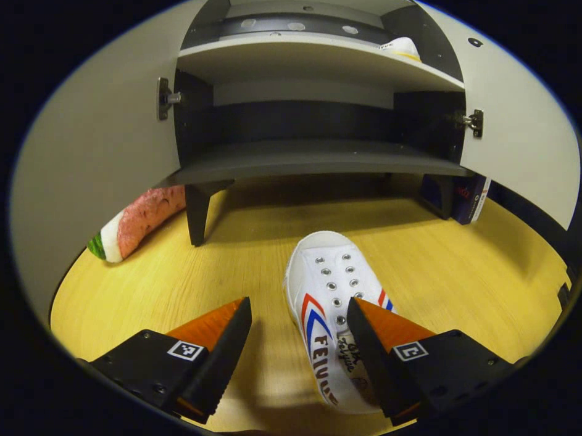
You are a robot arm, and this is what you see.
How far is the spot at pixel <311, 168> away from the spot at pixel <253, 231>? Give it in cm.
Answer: Roughly 14.5 centimetres
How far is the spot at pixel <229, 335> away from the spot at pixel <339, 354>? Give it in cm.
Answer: Roughly 8.0 centimetres
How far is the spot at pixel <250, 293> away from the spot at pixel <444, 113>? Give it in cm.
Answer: Roughly 47.7 centimetres
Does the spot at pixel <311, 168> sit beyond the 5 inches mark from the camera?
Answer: Yes
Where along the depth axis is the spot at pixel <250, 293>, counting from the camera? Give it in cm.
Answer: Roughly 19.8 centimetres
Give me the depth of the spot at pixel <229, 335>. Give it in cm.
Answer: Roughly 9.4 centimetres
